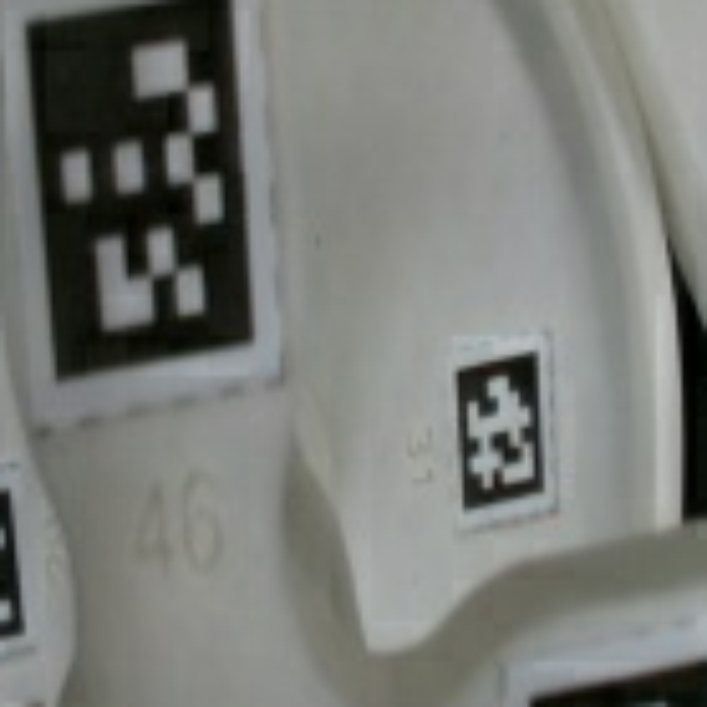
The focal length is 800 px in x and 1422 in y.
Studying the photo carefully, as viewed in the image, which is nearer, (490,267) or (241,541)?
(241,541)

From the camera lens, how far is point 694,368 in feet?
0.66

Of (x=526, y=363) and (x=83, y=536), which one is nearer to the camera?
(x=83, y=536)

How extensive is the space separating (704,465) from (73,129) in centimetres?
17.0

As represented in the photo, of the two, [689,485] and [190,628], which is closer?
[190,628]

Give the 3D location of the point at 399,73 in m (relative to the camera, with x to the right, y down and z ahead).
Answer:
(0.011, -0.036, 0.186)

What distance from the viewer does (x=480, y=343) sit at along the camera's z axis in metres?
0.19

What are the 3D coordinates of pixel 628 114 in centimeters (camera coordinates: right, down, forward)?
(6.1, -3.0, 17.9)

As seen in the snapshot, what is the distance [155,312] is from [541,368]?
0.12 meters

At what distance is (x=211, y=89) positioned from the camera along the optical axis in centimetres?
9.4

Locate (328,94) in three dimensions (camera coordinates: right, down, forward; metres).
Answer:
(-0.006, -0.034, 0.185)

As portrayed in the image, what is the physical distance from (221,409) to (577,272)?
12.0cm

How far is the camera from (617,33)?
0.17 meters

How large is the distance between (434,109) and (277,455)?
103 mm

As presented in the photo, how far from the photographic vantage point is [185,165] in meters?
0.09

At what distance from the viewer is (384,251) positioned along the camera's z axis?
19.0 cm

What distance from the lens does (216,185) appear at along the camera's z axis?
9.5cm

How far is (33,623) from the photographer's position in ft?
0.62

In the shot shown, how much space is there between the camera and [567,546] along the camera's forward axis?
0.654 ft

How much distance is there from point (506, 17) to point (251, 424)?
0.11 metres

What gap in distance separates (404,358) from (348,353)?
0.01 meters
